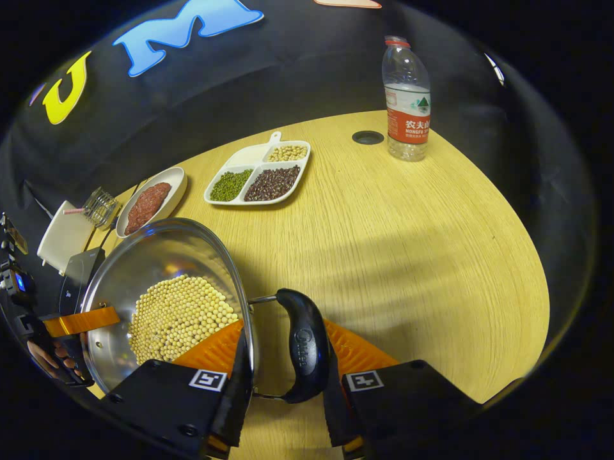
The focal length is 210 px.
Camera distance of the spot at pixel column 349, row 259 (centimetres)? 18.5 cm
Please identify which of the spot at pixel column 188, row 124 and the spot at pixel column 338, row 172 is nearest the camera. The spot at pixel column 338, row 172
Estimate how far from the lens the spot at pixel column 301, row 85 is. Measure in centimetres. 34.8 cm
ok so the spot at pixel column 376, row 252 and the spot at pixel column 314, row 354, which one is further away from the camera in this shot The spot at pixel column 376, row 252
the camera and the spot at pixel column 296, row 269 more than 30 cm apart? No
